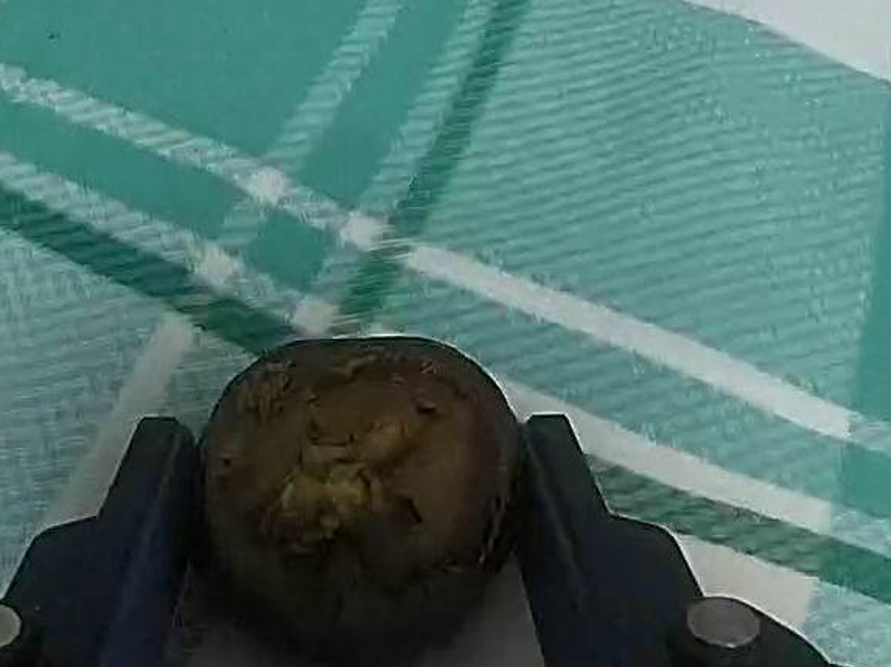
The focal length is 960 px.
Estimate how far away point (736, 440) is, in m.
0.126
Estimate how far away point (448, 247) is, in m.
0.145
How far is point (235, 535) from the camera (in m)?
0.100
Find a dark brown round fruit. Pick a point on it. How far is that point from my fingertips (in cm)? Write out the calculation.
Where the fingertips would meet: pixel (353, 462), depth: about 12.9 cm
Dark brown round fruit: pixel (353, 459), depth: about 10.1 cm
Forward = object depth - fingertip depth = 10.1 - 12.9 = -2.8 cm
Right of the fingertips: about 0.0 cm
Down from the fingertips: about -0.8 cm
Straight-line distance = sqrt(forward^2 + right^2 + down^2) = sqrt((-2.8)^2 + 0.0^2 + (-0.8)^2) = 2.9 cm
